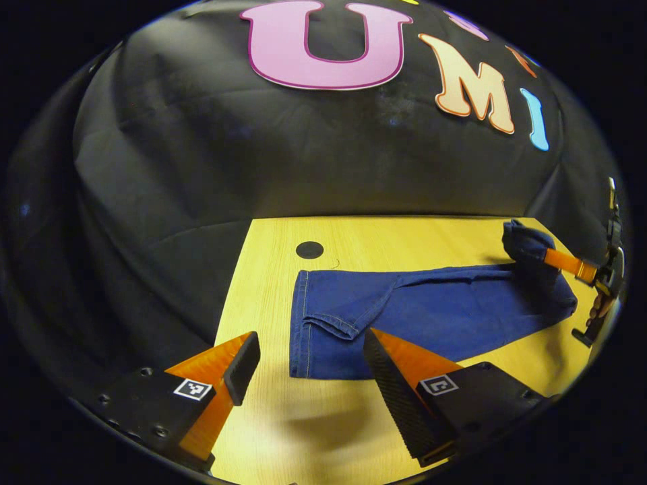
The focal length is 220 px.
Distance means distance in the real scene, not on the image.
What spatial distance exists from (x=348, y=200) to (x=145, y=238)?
20.93 inches

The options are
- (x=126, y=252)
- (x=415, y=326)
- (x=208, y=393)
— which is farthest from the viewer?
(x=126, y=252)

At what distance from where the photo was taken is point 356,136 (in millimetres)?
370

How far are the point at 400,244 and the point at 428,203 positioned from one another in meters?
0.166

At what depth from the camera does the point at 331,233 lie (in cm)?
47.8

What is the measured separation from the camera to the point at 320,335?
253 millimetres

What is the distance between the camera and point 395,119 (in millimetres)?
343

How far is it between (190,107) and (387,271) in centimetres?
52.0

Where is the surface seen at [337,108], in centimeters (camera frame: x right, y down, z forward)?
(3.0, -27.9, 32.6)

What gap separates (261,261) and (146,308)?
1.451 feet

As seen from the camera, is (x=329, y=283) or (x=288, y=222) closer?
(x=329, y=283)

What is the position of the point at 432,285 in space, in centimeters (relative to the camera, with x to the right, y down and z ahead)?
(18.8, 8.2, 33.1)

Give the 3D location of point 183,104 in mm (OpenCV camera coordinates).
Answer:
(-260, -306, 263)

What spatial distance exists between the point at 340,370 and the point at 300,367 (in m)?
0.047

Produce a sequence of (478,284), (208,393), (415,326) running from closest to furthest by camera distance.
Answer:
(208,393) → (415,326) → (478,284)

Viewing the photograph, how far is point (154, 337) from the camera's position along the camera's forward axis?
0.446m

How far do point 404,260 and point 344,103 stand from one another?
0.360 m

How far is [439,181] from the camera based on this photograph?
17.81 inches

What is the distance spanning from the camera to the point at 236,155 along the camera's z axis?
1.233ft

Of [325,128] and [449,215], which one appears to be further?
[449,215]

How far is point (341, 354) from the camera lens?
0.228 m

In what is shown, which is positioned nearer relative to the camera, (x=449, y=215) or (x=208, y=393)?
(x=208, y=393)

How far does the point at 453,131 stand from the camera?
1.173ft
